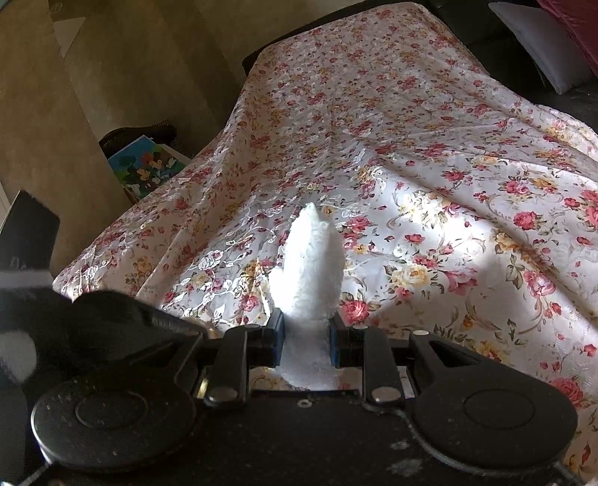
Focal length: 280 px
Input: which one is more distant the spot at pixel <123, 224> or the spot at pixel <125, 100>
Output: the spot at pixel <125, 100>
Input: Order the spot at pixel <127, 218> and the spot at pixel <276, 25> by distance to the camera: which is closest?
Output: the spot at pixel <127, 218>
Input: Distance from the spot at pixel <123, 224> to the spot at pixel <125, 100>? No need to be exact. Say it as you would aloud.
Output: ninety-eight centimetres
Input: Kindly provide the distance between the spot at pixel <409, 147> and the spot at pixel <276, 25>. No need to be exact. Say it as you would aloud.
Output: one hundred fourteen centimetres
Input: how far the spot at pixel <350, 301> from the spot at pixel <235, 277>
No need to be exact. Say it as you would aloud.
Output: fifteen centimetres
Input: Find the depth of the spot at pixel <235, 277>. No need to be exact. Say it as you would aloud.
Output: thirty-one centimetres
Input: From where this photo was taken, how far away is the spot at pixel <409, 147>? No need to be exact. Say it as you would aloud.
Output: thirty-nine centimetres
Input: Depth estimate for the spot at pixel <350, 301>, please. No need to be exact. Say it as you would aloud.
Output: twenty-two centimetres
